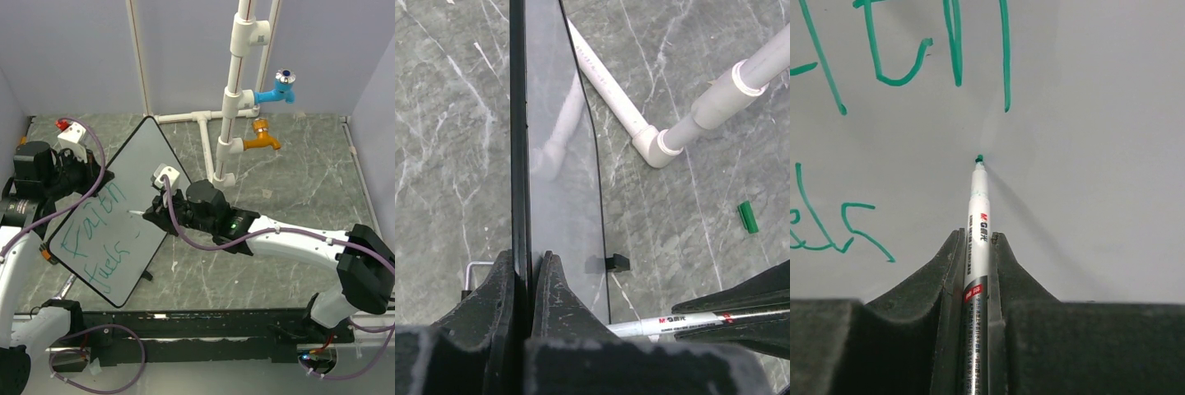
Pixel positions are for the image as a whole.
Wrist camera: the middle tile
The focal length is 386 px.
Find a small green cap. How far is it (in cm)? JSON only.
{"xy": [748, 216], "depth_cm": 48.5}
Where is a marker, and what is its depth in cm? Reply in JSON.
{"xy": [681, 323], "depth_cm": 22.0}
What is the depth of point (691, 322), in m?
0.219
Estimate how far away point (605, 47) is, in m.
0.522
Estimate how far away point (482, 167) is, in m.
0.436
